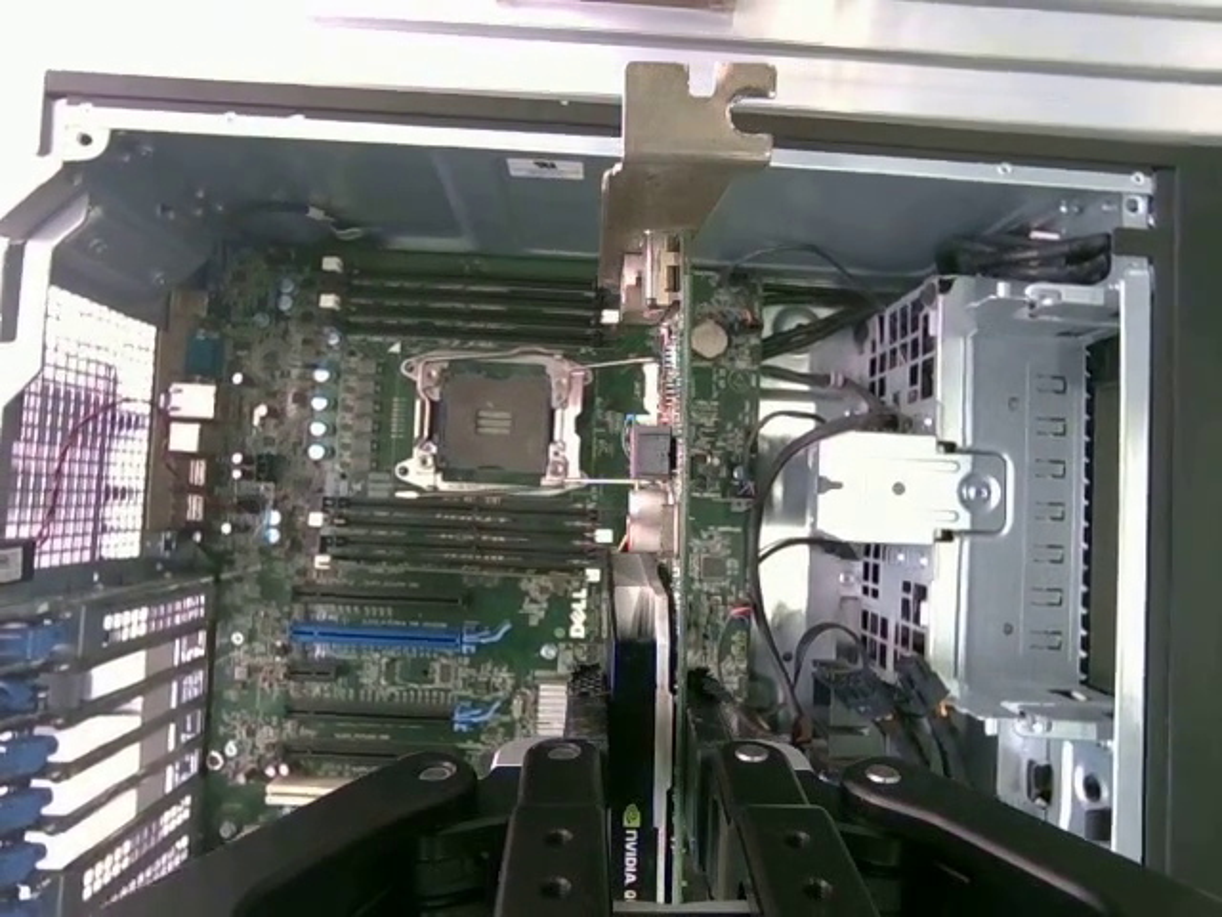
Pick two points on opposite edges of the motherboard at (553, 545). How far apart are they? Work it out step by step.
Actual size ~ 28.6 cm
Edge pixels: (209, 545), (743, 545)
Size in the image = 743 - 209 = 534 px
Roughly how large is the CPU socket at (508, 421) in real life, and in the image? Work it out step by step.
Actual size ~ 8.6 cm
Edge pixels: (415, 421), (575, 421)
Size in the image = 575 - 415 = 160 px
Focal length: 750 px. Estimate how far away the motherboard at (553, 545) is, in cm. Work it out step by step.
Distance = focal length * actual size / size in the image = 750 * 28.6 / 534 = 40.2 cm
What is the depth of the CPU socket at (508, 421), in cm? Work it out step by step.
Distance = focal length * actual size / size in the image = 750 * 8.6 / 160 = 40.3 cm
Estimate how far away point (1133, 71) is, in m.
0.438
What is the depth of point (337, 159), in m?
0.284
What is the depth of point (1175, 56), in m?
0.438
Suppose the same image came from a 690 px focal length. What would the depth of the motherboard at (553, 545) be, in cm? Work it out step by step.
Distance = focal length * actual size / size in the image = 690 * 28.6 / 534 = 37.0 cm
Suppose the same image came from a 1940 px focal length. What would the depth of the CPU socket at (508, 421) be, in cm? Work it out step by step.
Distance = focal length * actual size / size in the image = 1940 * 8.6 / 160 = 104.3 cm
